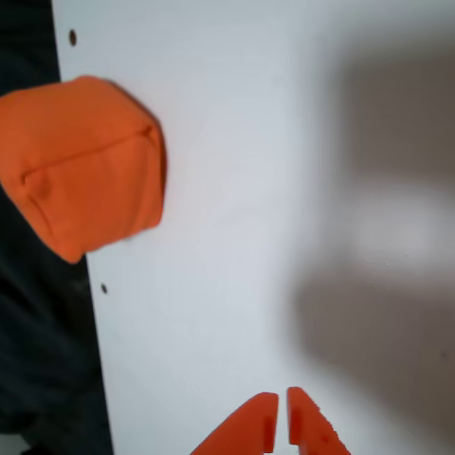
Does a 5 inches opening suffice to grasp the bag at 76,160 across its width?
yep
Tell me the distance from the camera to the bag at 76,160. Reply in plain English.
The bag at 76,160 has a depth from the camera of 4.9 inches.
